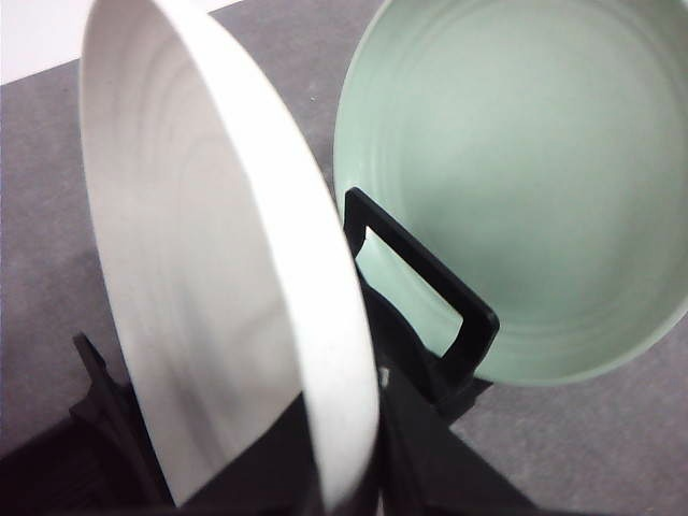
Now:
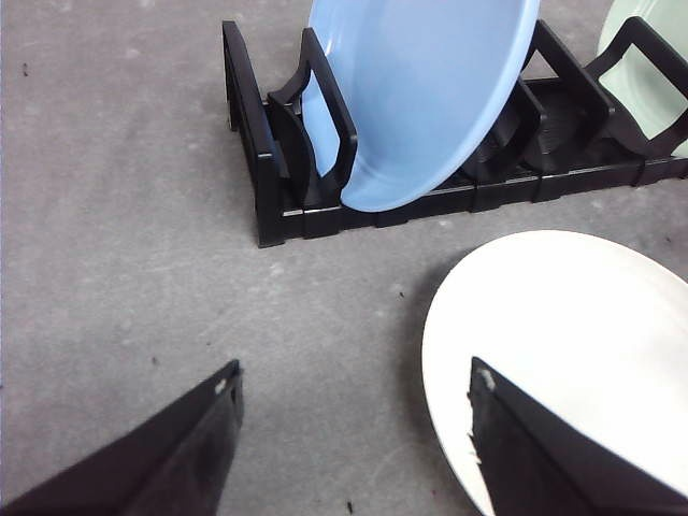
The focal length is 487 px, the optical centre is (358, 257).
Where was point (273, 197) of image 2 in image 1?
out of view
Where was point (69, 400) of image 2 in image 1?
out of view
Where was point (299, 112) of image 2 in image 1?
out of view
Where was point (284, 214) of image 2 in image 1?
out of view
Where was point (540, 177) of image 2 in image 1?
out of view
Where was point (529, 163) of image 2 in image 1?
out of view
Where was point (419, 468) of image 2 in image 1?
out of view
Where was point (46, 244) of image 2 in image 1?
out of view
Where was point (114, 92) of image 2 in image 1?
out of view
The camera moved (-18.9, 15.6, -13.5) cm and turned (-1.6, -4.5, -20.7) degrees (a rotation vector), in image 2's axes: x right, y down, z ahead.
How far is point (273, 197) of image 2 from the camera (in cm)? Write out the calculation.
In image 1: out of view, so can't triangulate
Depth by eye ≈ 28.0 cm
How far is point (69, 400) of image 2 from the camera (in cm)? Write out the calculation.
In image 1: out of view, so can't triangulate
Depth by eye ≈ 24.4 cm
